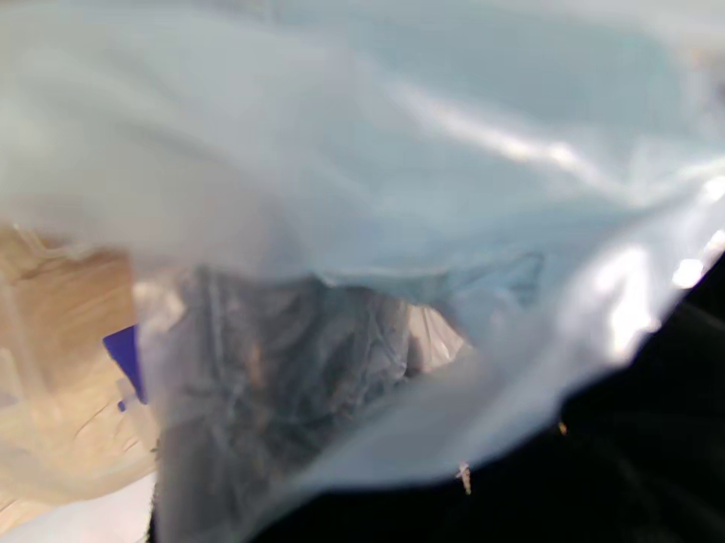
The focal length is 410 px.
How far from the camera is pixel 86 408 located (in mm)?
211

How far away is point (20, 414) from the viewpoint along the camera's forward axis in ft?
0.60

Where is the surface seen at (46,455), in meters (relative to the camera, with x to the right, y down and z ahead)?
(-0.160, 0.094, 0.221)

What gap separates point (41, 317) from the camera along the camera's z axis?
14.9 cm

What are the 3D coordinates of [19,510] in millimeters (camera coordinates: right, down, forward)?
(-194, 136, 247)

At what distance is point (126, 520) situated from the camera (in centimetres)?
28.6

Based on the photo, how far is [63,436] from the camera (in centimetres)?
21.6

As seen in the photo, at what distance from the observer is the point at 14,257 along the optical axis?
0.415ft

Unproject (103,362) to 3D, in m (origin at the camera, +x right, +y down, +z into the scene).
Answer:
(-0.114, 0.040, 0.191)

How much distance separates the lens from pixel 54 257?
134 mm

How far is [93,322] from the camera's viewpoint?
16.7cm

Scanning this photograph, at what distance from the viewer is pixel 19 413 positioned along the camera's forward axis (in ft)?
0.59
